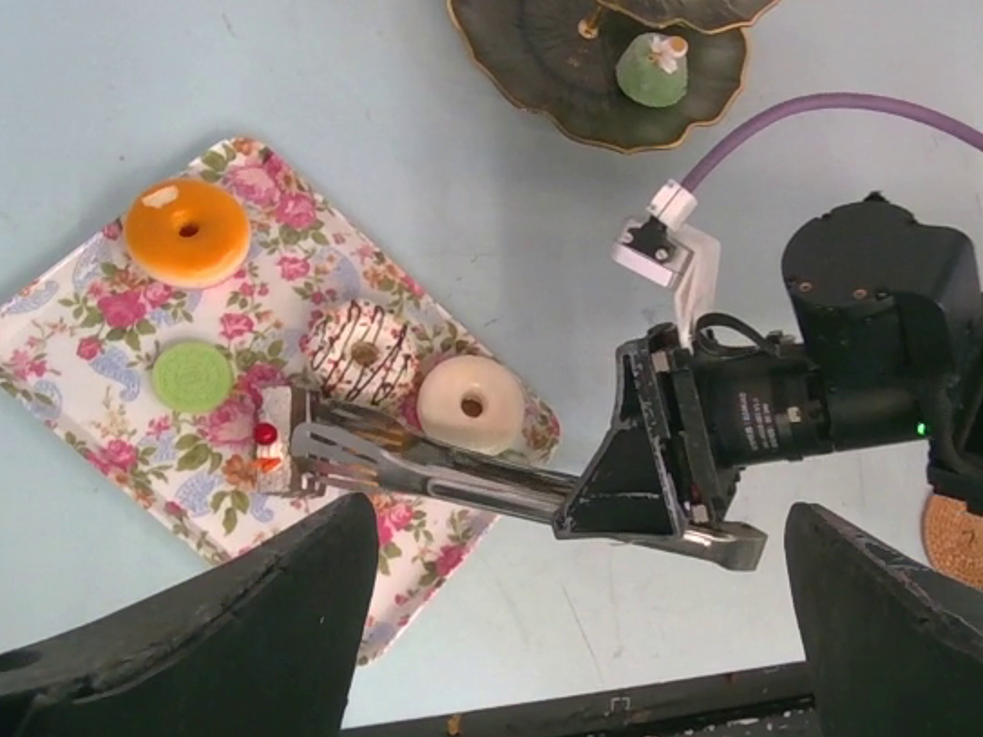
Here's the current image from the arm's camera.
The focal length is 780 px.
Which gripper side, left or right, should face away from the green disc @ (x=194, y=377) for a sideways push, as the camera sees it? Right
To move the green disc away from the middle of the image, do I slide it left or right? Left
